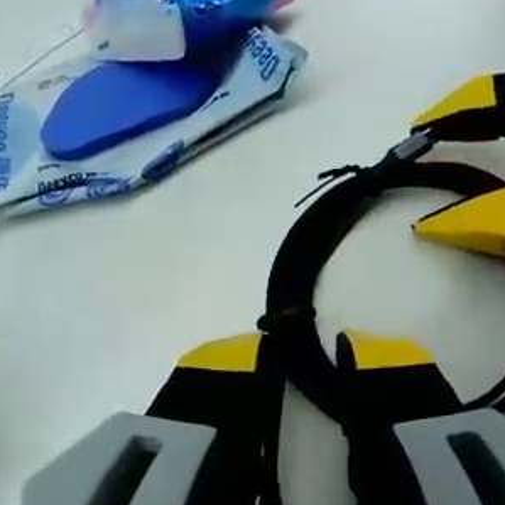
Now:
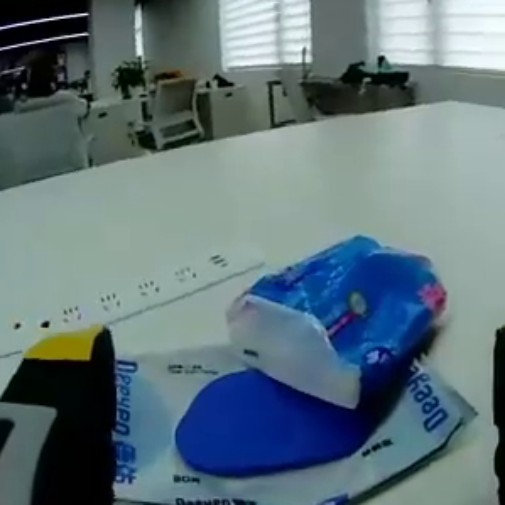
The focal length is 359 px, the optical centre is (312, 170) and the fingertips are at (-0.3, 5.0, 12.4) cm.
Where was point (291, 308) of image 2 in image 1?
out of view
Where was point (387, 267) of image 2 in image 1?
out of view
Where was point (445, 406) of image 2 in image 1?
[277, 53]
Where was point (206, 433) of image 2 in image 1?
[66, 123]
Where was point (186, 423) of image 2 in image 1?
[49, 121]
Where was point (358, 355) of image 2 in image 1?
[182, 2]
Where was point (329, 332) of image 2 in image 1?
out of view
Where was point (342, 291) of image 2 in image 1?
out of view
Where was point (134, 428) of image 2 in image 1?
[10, 144]
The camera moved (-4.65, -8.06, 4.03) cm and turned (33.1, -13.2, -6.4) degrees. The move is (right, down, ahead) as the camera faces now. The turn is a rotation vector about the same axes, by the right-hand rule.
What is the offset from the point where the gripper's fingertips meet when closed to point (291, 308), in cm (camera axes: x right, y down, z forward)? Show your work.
Same point in image 1: out of view, so can't triangulate
Depth by eye ≈ 18.5 cm
Right of the camera ≈ -1.1 cm
Down from the camera ≈ 7.5 cm
From the fingertips = (right, down, depth) - fingertips = (-1.1, 7.5, 18.5) - (-0.3, 5.0, 12.4) = (-0.8, 2.5, 6.1) cm
Would the fingertips close on that exact spot? no
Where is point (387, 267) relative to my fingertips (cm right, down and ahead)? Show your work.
Same point in image 1: out of view, so can't triangulate
Depth by eye ≈ 24.0 cm
Right of the camera ≈ 5.2 cm
Down from the camera ≈ 6.8 cm
From the fingertips = (right, down, depth) - fingertips = (5.2, 6.8, 24.0) - (-0.3, 5.0, 12.4) = (5.5, 1.8, 11.6) cm
Would the fingertips close on that exact spot? no
